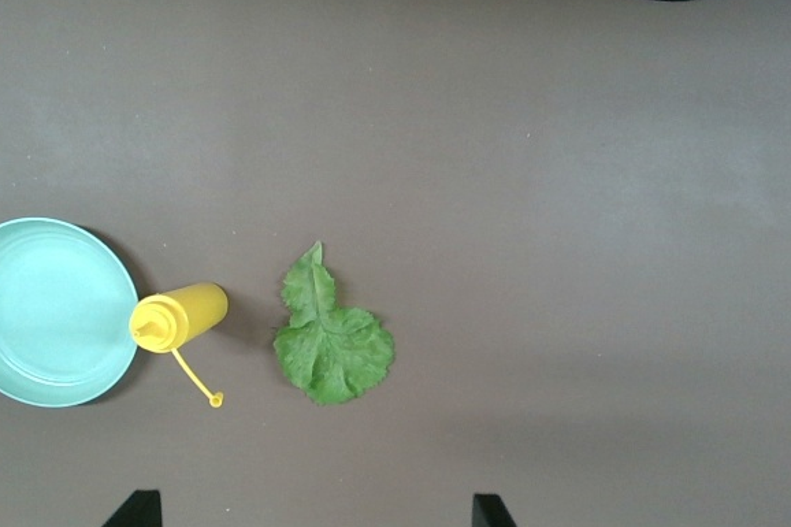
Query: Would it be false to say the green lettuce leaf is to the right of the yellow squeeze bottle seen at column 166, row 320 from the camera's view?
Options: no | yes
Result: no
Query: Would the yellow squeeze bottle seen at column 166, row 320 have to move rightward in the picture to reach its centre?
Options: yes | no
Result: yes
